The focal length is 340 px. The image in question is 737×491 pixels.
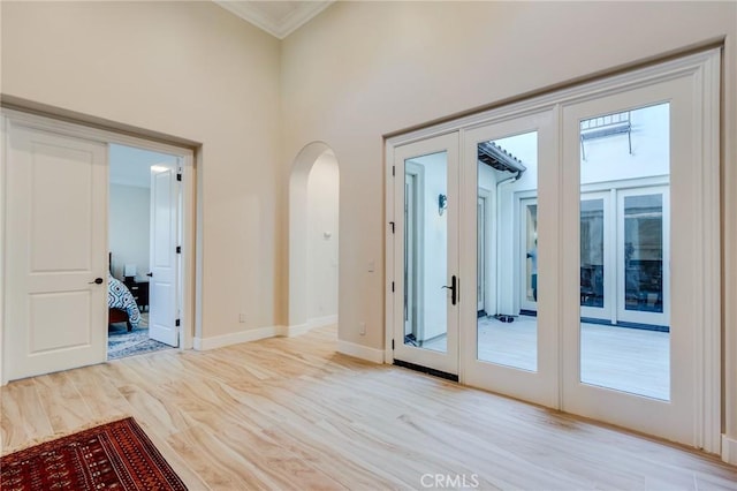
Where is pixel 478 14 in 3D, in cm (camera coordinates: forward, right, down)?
(320, 104, -218)

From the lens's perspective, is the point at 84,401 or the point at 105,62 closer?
the point at 84,401

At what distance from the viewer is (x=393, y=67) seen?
3877 mm

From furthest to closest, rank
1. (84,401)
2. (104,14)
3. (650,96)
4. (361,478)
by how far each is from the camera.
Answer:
(104,14) → (84,401) → (650,96) → (361,478)

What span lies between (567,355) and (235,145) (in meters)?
4.68

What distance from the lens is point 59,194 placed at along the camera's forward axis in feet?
12.0

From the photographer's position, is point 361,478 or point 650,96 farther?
point 650,96

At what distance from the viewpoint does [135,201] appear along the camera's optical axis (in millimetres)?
8727

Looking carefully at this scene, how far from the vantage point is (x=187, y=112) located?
14.2ft

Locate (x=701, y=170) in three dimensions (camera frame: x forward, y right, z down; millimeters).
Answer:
(2227, 2188, -495)

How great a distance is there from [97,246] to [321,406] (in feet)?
10.6

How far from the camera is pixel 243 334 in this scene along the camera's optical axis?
4844 millimetres

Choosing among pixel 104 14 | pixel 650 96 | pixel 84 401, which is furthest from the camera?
pixel 104 14

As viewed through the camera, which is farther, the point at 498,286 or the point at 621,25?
the point at 498,286

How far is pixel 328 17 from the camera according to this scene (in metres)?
4.62

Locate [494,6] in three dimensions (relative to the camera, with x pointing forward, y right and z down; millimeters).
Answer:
(3098, 1151, -2182)

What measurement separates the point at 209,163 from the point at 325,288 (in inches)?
112

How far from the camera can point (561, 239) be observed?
2809 mm

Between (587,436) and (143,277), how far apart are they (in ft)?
31.7

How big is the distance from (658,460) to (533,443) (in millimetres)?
700

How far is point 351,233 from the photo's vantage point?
14.2 feet

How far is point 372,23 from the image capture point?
4078 mm

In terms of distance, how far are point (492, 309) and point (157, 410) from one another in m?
3.06
